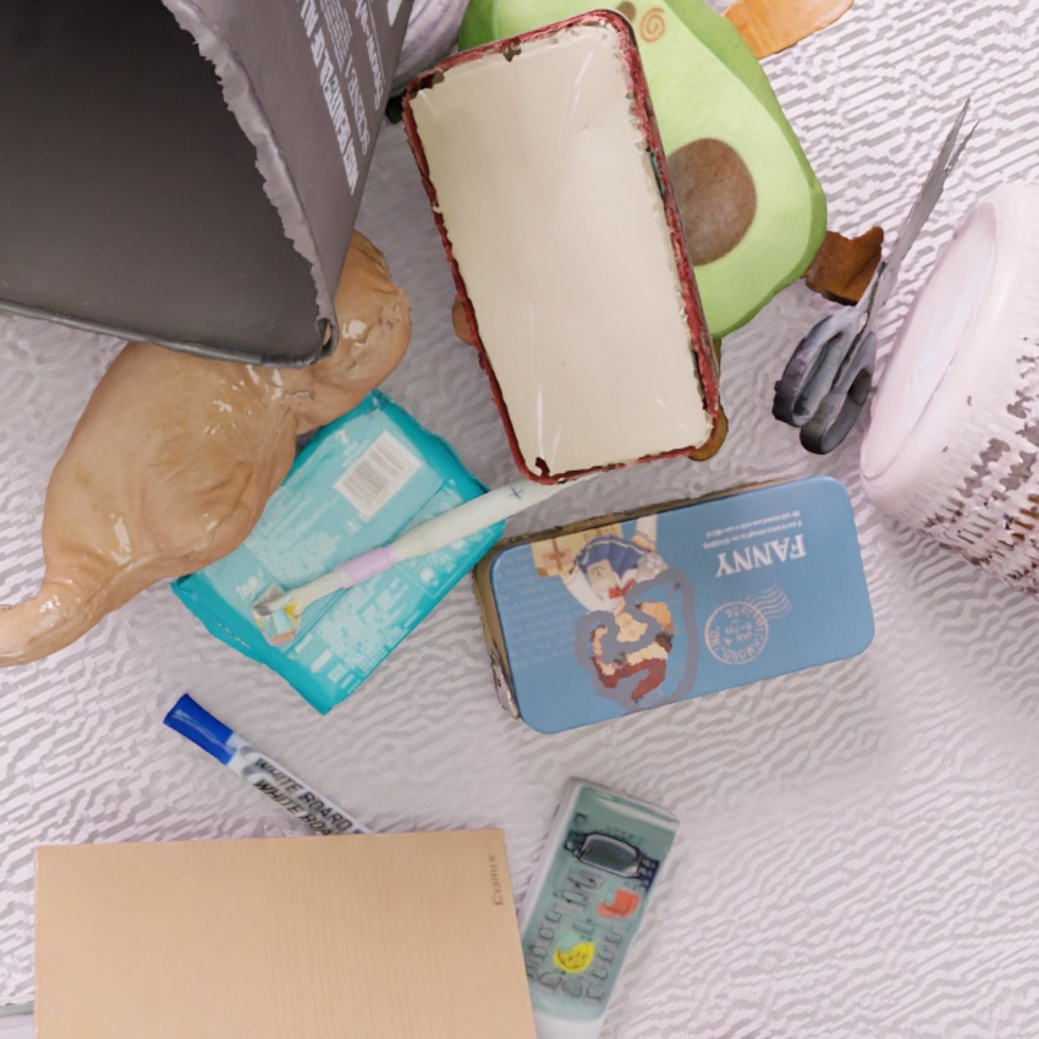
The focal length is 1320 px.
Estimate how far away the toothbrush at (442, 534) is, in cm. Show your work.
Edges: (272, 644), (588, 474)
True size across the view ≈ 15.1 cm
Size in the image = √((588 - 272)² + (644 - 474)²) = 359 px
Distance = focal length · true size / size in the image = 1320 · 15.1 / 359 = 55.5 cm
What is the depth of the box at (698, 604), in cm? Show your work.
Edges: (487, 645), (861, 556)
True size across the view ≈ 17.6 cm
Size in the image = √((861 - 487)² + (645 - 556)²) = 384 px
Distance = focal length · true size / size in the image = 1320 · 17.6 / 384 = 60.5 cm
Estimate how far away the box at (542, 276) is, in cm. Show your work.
Edges: (515, 35), (623, 468)
True size across the view ≈ 17.2 cm
Size in the image = √((623 - 515)² + (468 - 35)²) = 446 px
Distance = focal length · true size / size in the image = 1320 · 17.2 / 446 = 50.9 cm
